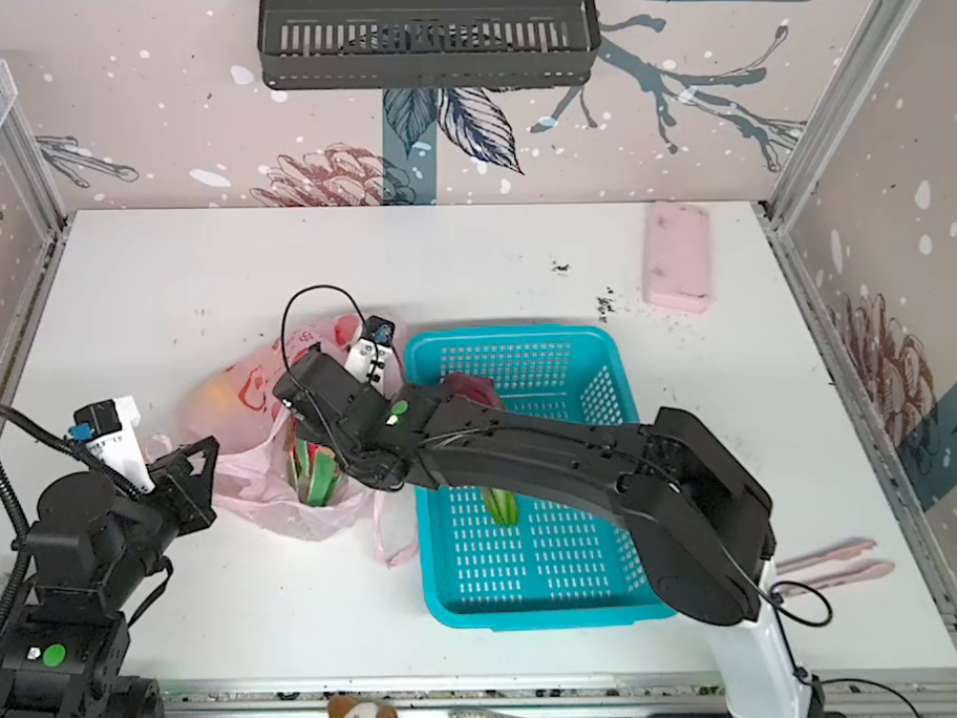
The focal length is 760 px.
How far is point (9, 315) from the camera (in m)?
1.186
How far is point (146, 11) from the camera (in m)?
1.041
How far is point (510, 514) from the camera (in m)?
0.897
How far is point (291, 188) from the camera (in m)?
1.270
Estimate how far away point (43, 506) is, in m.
0.579
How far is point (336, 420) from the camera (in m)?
0.678
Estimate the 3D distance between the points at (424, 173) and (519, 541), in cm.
60.8
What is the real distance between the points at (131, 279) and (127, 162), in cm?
20.1
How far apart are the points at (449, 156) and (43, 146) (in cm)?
64.1
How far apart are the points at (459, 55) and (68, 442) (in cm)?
73.4
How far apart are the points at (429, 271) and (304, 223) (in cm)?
22.9
